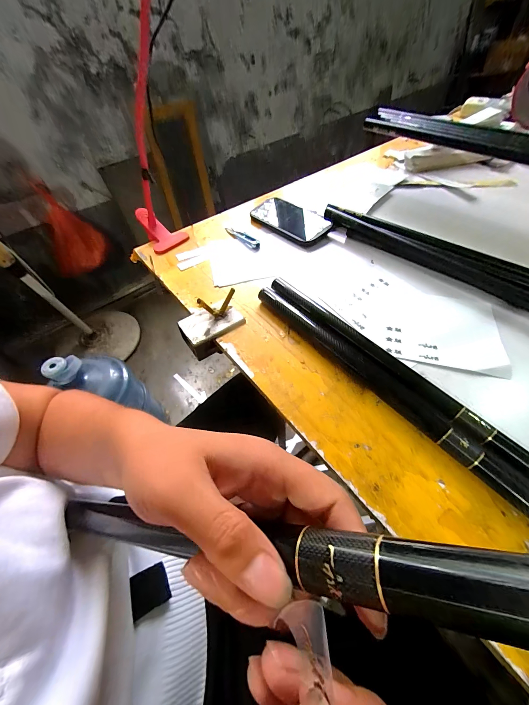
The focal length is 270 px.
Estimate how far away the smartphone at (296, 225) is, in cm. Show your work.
Edges: (259, 204), (324, 237)
Physical size parallel to the image plane ~ 14.3 cm
Size in the image = sqrt((324 - 259)**2 + (237 - 204)**2) = 73 px
Depth = focal length * physical size / size in the image = 270 * 14.3 / 73 = 52.9 cm
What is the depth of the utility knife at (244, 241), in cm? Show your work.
Edges: (225, 229), (259, 248)
Physical size parallel to the image plane ~ 7.4 cm
Size in the image = sqrt((259 - 225)**2 + (248 - 229)**2) = 39 px
Depth = focal length * physical size / size in the image = 270 * 7.4 / 39 = 51.2 cm
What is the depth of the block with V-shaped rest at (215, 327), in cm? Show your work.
Edges: (178, 330), (235, 290)
Physical size parallel to the image plane ~ 9.7 cm
Size in the image = sqrt((235 - 178)**2 + (330 - 290)**2) = 70 px
Depth = focal length * physical size / size in the image = 270 * 9.7 / 70 = 37.4 cm
